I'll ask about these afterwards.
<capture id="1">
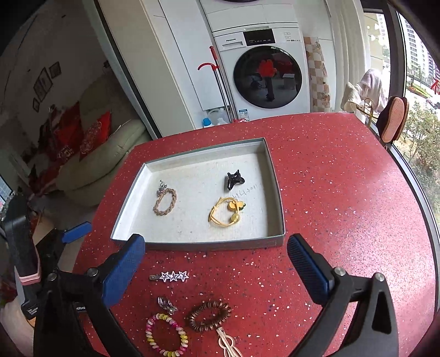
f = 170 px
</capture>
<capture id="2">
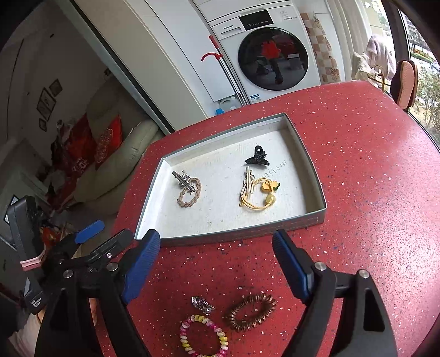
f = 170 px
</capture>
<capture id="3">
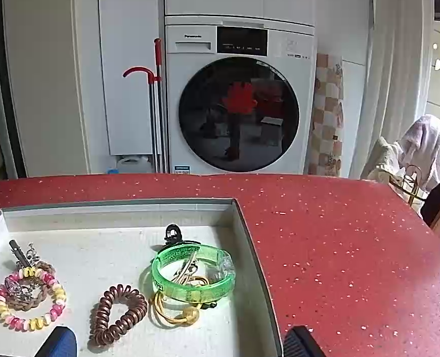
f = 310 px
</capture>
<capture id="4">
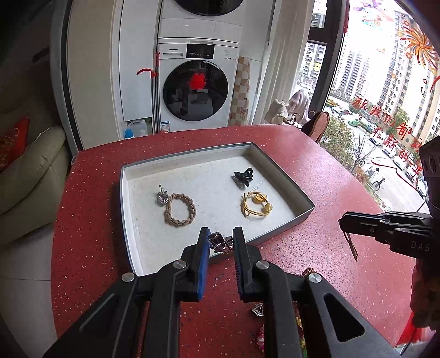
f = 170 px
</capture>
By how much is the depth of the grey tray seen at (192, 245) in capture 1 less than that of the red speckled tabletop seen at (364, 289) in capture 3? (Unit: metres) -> 0.057 metres.
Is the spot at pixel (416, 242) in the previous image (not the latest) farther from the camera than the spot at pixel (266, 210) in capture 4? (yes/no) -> Yes.
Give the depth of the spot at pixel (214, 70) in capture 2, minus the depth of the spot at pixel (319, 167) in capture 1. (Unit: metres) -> 0.792 metres.
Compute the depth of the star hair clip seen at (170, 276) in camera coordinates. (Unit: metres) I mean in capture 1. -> 0.216 metres.
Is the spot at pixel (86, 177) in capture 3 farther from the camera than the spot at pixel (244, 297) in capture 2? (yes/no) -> Yes.
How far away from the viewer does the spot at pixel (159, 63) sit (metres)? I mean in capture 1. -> 0.735 metres.
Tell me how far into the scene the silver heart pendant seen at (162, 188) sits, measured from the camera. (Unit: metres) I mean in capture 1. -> 0.350 metres.
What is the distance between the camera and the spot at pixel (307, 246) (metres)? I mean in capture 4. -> 0.245 metres.
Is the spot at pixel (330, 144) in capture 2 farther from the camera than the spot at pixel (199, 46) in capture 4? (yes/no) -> No.
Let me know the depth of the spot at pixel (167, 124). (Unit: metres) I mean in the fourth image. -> 1.193 metres.
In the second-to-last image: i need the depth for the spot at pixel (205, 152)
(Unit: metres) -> 1.328 metres.
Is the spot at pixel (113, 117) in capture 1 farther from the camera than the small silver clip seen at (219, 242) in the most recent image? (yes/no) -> Yes.
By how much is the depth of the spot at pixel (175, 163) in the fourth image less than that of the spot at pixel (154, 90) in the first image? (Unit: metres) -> 0.547 metres.
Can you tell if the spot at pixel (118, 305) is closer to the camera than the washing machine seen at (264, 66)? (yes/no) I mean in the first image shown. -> Yes.
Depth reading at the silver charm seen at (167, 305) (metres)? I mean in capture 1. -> 0.188 metres.
